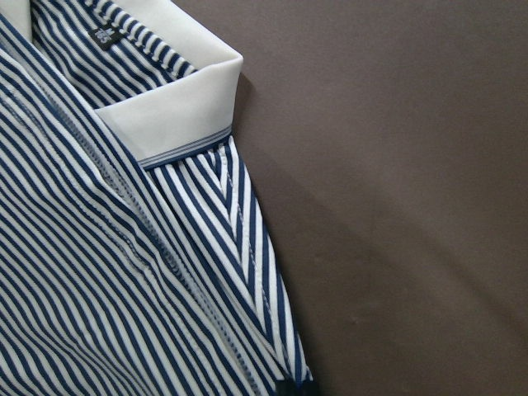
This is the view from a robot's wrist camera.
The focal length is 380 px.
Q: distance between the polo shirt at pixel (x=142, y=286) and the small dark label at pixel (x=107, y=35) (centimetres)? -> 14.0 centimetres
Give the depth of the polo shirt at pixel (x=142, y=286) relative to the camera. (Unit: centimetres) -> 19.4 centimetres
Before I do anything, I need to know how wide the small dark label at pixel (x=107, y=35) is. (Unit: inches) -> 0.5 inches
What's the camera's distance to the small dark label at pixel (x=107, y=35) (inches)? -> 8.4 inches
